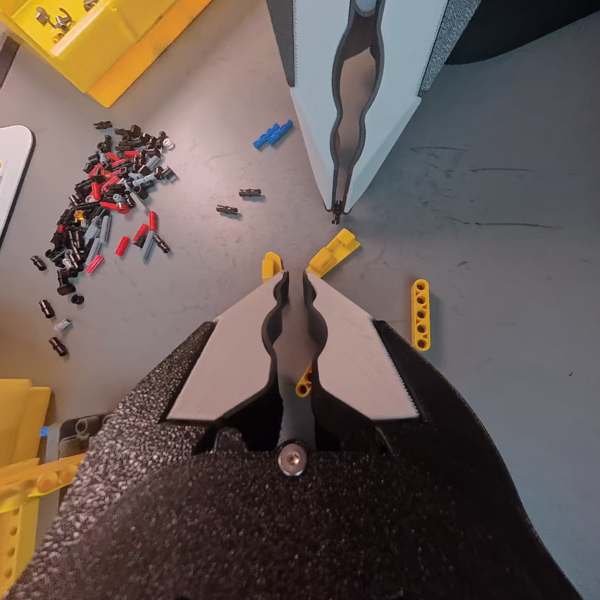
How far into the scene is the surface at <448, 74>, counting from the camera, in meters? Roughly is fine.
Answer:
0.18 m
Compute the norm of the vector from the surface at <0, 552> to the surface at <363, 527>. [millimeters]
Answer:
178 mm
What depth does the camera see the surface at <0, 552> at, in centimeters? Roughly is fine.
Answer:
11 cm
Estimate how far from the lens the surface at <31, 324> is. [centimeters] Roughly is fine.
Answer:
20 cm
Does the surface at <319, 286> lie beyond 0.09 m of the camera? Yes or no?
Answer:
Yes
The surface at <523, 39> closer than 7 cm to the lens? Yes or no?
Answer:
No
